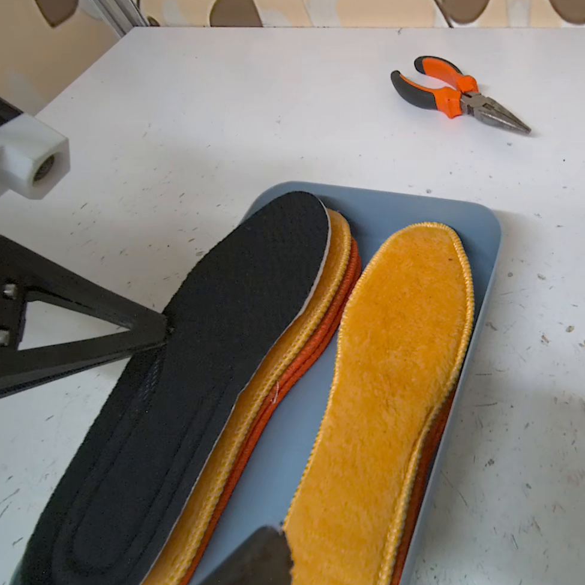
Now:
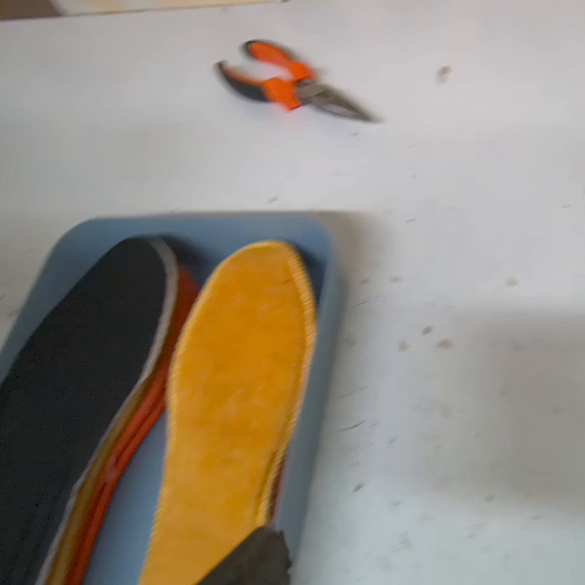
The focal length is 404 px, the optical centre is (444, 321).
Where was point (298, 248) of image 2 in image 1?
[459, 233]
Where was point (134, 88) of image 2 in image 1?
[315, 87]
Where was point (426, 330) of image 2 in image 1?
[568, 329]
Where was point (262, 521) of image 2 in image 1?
[415, 464]
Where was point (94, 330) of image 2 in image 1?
[278, 272]
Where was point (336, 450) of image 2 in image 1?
[472, 423]
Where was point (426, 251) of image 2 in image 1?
[573, 256]
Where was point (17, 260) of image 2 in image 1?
[208, 212]
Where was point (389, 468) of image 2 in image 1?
[522, 451]
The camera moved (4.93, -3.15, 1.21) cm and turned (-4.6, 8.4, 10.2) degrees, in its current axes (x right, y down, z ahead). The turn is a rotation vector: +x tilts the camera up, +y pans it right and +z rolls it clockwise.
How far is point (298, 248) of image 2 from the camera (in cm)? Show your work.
Match in image 1: (459, 233)
Lens distortion: small, but non-square pixels can throw off triangulation
Depth by eye ≈ 26.1 cm
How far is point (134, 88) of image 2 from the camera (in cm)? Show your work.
Match in image 1: (315, 87)
Lens distortion: small, but non-square pixels can throw off triangulation
Depth by eye ≈ 37.8 cm
